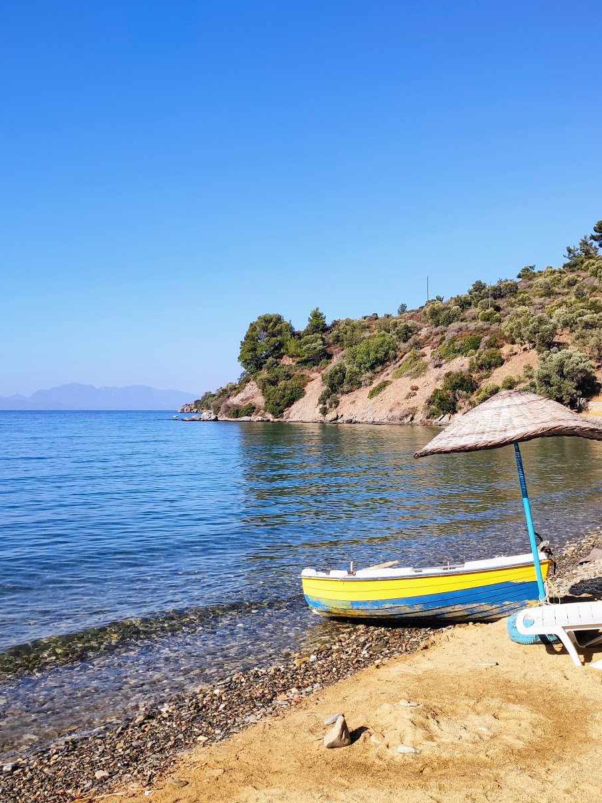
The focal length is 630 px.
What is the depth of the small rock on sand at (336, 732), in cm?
630.1
